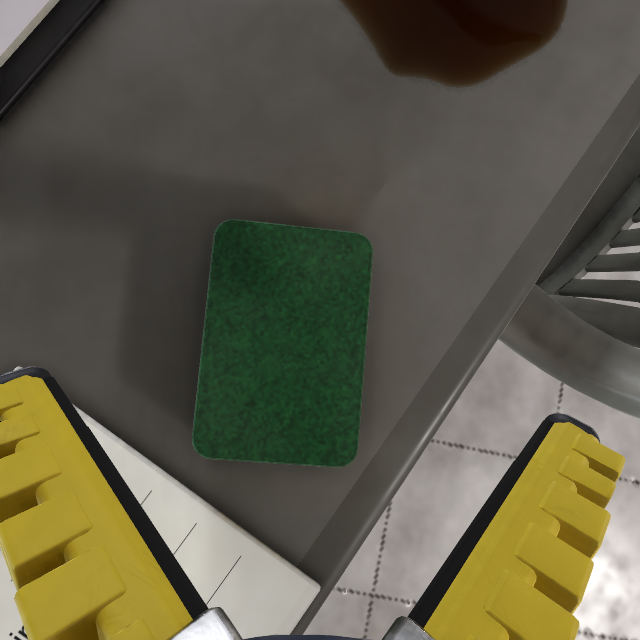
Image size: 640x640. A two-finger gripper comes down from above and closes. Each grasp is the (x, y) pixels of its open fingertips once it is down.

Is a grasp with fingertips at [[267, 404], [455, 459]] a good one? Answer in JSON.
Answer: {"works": false, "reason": "finger_hits_object"}

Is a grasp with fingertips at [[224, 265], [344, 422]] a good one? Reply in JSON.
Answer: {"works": false, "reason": "too_narrow"}

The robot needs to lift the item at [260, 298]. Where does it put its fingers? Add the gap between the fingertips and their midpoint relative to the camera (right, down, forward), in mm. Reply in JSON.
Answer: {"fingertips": [[184, 334], [381, 351]], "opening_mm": 88, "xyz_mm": [-16, 10, 208]}

